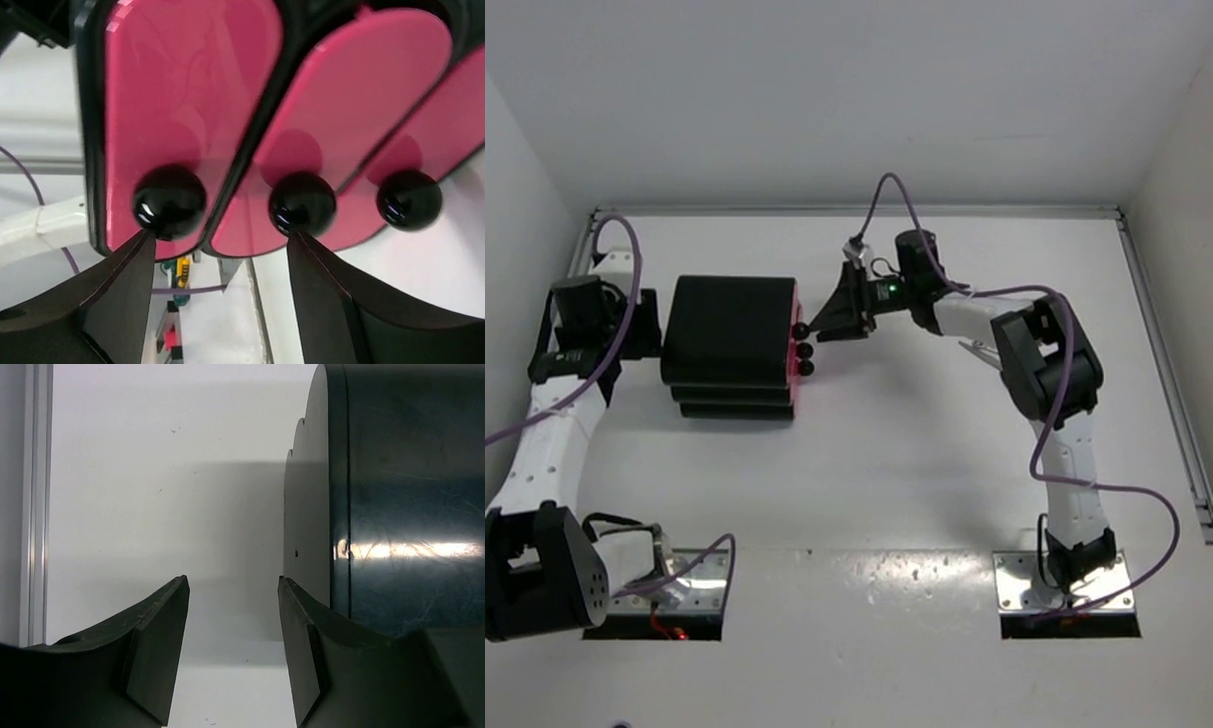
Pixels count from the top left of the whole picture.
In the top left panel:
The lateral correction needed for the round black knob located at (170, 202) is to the left.
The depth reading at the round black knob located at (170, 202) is 15 centimetres.
